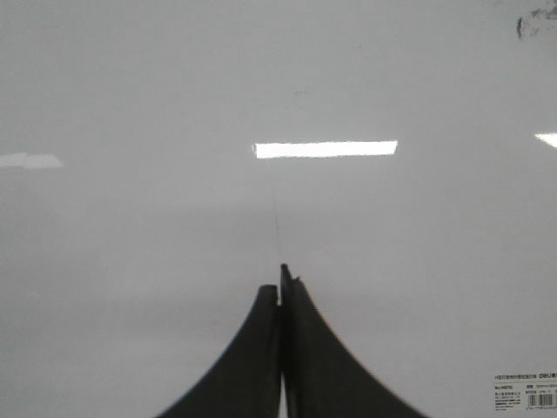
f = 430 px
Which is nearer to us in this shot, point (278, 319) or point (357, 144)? Point (278, 319) is closer to the camera.
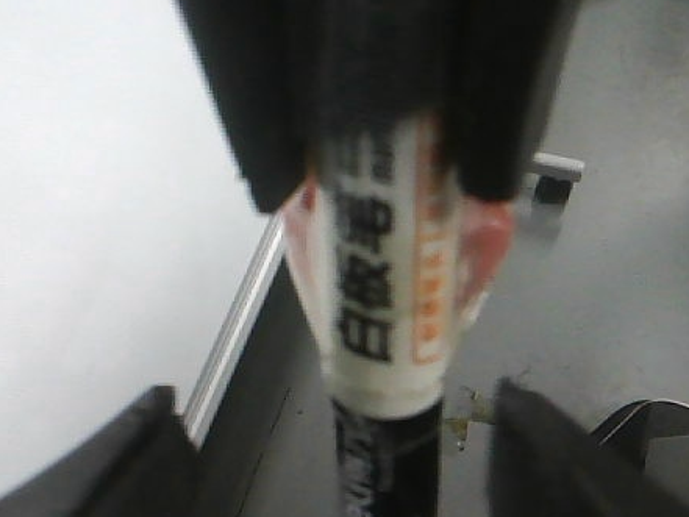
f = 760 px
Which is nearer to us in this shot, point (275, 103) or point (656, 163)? Point (275, 103) is closer to the camera.
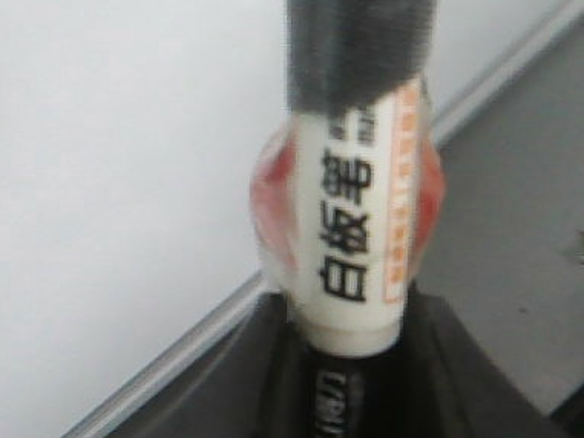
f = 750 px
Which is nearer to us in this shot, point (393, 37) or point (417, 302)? Point (393, 37) is closer to the camera.
